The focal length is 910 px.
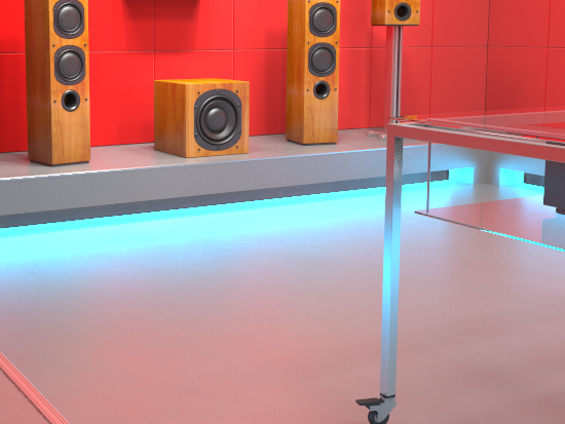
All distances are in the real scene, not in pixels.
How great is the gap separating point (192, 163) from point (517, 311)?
1775 millimetres

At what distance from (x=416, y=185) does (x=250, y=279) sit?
7.18 feet

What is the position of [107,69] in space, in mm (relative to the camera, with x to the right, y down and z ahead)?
(-921, -751, 4707)

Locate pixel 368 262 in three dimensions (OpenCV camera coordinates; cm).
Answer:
(32, 19, 350)

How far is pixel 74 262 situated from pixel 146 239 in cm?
44

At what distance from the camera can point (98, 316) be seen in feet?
9.12

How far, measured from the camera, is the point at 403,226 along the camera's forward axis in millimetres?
4129

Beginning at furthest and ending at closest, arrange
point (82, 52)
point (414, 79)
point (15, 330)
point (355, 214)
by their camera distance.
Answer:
point (414, 79)
point (355, 214)
point (82, 52)
point (15, 330)

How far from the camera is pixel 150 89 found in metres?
4.87

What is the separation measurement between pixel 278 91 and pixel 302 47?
579mm

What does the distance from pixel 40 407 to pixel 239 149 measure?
3.10m

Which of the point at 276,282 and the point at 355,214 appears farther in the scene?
the point at 355,214

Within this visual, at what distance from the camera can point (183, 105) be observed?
14.2 feet

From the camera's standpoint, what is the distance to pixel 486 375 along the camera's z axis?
241cm

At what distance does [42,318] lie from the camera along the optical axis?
2743 millimetres

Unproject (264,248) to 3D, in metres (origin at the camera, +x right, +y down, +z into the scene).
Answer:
(-0.07, 0.15, 3.67)

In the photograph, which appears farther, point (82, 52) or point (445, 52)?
point (445, 52)

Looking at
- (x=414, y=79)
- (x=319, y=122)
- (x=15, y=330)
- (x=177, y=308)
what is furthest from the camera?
(x=414, y=79)

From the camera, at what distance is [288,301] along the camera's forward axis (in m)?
2.98

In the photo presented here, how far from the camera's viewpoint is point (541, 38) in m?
5.85

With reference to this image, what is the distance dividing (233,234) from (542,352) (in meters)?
1.63

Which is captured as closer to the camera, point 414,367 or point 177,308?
point 414,367

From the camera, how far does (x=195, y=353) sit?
2.49 m
